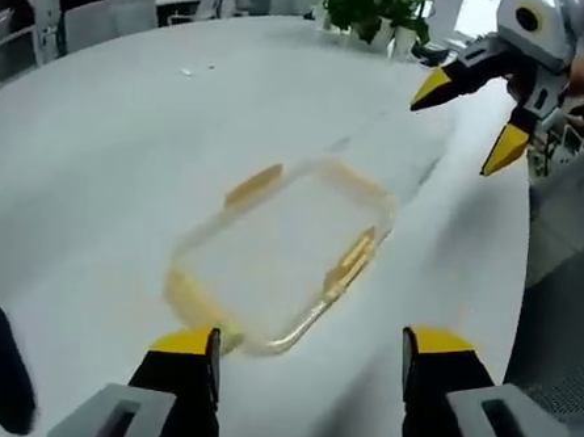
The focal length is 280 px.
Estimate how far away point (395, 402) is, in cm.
13.5
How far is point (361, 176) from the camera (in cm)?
29.2
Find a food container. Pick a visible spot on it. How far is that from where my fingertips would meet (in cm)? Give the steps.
Where the fingertips would meet: at (317, 306), depth ≈ 12.4 cm
Food container: at (263, 268), depth ≈ 19.1 cm
Forward = object depth - fingertip depth = 19.1 - 12.4 = 6.7 cm
Right of the fingertips ≈ -4.0 cm
Down from the fingertips ≈ -0.1 cm
Straight-line distance = √(forward² + right² + down²) = √(6.7² + (-4.0)² + (-0.1)²) = 7.8 cm
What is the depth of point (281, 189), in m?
0.26
